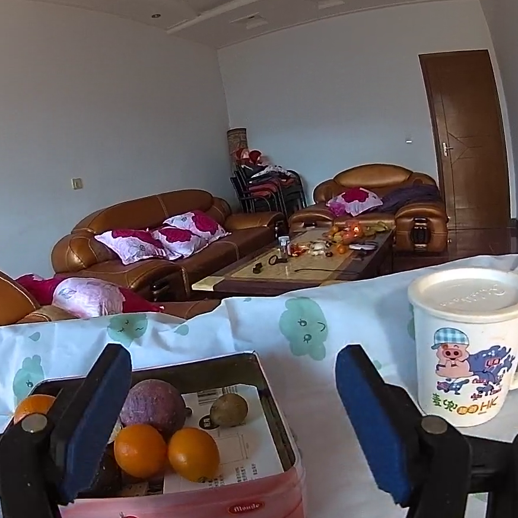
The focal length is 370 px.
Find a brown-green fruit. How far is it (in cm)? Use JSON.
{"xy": [229, 408], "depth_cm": 26.2}
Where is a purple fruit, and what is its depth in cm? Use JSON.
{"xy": [152, 407], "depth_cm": 23.7}
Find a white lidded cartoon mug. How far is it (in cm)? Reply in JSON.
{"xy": [474, 350], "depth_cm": 18.4}
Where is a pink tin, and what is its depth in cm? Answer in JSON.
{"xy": [204, 511], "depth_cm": 15.0}
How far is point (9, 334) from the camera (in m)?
0.360
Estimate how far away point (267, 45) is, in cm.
421.0
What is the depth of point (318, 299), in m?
0.343
